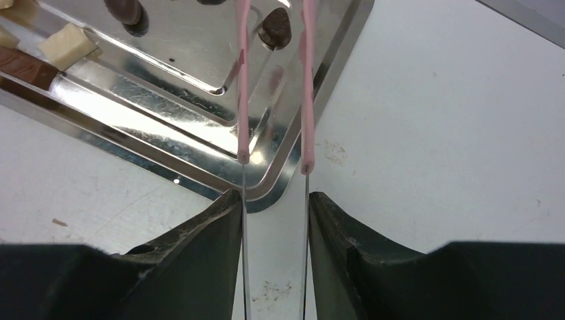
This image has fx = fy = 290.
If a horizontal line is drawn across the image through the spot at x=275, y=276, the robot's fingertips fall above it.
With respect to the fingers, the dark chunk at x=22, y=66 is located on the left.
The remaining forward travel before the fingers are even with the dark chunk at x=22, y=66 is 5 inches.
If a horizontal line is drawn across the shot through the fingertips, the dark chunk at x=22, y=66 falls above it.
